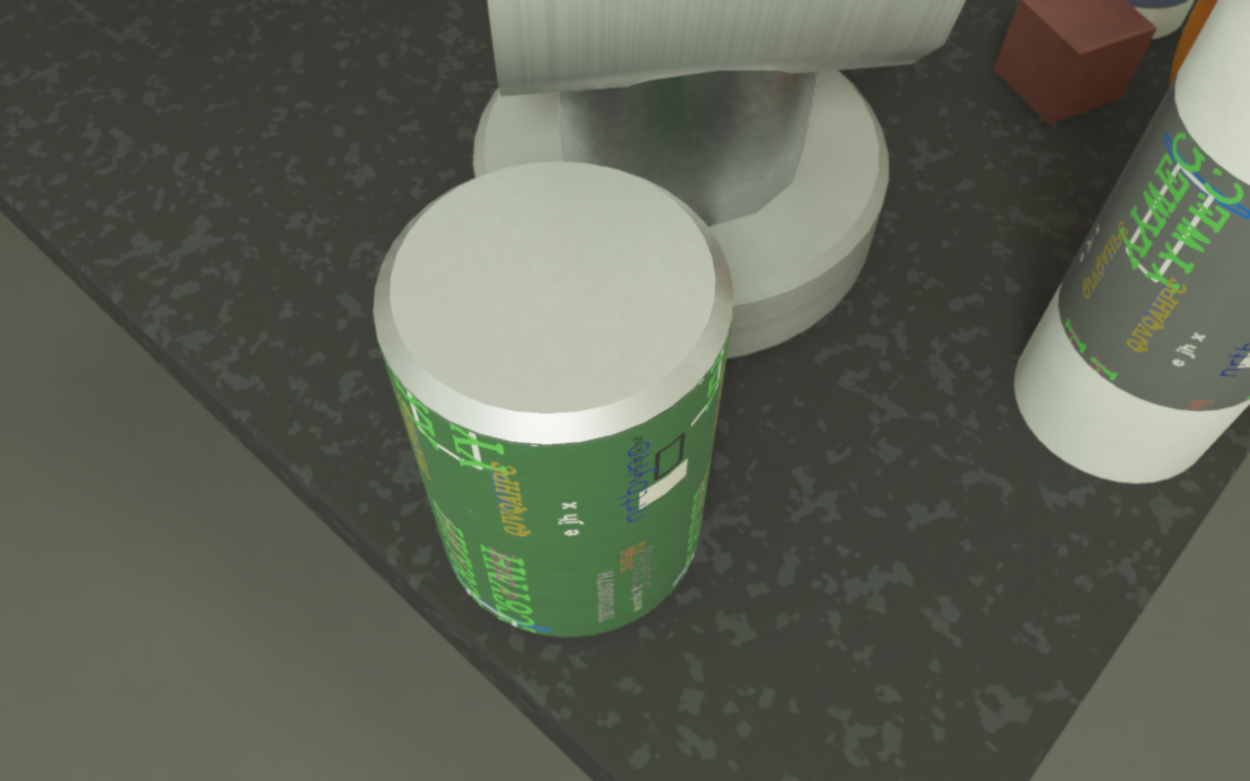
Straight-line distance, the block at [1072, 54] to the can at [560, 387]: 27.2 cm.
By my estimate, the block at [1072, 54] is 37.2 cm from the camera.
Of the two, the spot at pixel [743, 189] and the can at [560, 387], the farther is the spot at pixel [743, 189].
The camera is separated from the spot at pixel [1097, 429] by 29.9 cm.
The distance from the camera to the spot at pixel [61, 239] is 36.3 cm.
The depth of the spot at pixel [1043, 26] is 38.1 cm.
